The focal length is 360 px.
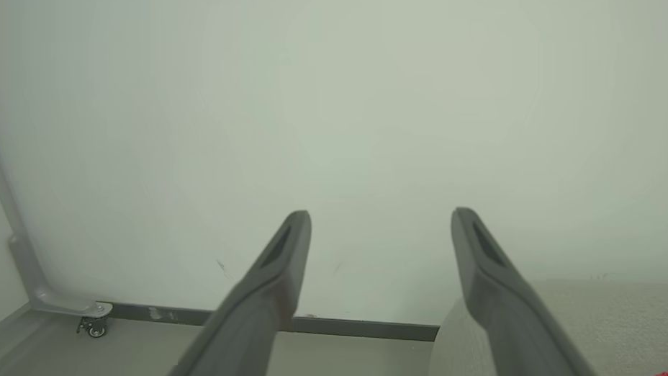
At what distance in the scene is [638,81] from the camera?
19.94 inches

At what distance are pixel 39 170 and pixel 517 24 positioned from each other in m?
0.94

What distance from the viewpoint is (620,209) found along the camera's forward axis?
0.59 metres

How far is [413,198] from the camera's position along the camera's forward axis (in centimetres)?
65.5

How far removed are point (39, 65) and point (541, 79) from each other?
0.88m

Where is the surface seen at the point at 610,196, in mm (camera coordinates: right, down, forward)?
(481, 14, 581)

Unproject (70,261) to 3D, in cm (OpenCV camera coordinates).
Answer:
(-61.1, 17.1, 85.9)

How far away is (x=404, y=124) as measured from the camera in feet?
1.99

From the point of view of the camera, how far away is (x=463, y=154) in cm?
60.7

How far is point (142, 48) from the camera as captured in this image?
64.8cm

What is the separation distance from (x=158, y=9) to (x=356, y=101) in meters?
0.36

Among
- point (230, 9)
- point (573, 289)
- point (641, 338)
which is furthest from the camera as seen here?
point (230, 9)

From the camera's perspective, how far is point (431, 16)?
538mm

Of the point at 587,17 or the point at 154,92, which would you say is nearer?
the point at 587,17

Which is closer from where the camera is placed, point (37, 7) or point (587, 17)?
point (587, 17)

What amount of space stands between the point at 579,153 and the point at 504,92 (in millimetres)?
168

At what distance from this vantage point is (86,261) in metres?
0.85

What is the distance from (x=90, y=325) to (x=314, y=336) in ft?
1.70

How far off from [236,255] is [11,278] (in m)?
0.51

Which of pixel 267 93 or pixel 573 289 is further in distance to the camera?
pixel 267 93

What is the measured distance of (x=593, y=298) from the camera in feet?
1.25

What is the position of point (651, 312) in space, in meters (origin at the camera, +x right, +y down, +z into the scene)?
(0.339, 0.132, 0.343)

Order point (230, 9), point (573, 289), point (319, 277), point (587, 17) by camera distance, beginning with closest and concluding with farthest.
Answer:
point (573, 289) → point (587, 17) → point (230, 9) → point (319, 277)
